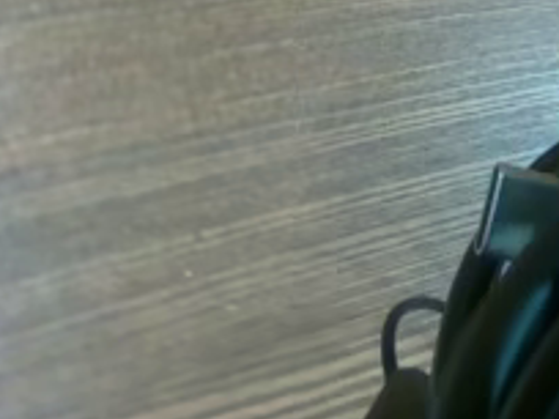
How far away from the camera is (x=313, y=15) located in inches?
10.55

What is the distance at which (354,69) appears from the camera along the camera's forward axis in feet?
0.889

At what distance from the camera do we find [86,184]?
25.1 centimetres

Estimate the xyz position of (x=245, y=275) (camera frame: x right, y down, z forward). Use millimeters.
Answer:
(-8, 18, 262)

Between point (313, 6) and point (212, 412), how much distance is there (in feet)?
0.390

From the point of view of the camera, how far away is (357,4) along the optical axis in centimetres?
27.2

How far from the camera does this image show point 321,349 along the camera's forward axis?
0.267 meters

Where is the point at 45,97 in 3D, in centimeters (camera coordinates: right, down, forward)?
(-6.0, -3.0, 24.9)

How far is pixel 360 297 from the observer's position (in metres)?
0.270

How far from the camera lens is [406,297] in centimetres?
27.4

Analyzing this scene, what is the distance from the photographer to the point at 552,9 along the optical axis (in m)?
0.290

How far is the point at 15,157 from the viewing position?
24.7cm

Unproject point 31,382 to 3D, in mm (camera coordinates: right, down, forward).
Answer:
(-60, 42, 247)

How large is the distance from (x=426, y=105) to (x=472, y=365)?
0.672ft
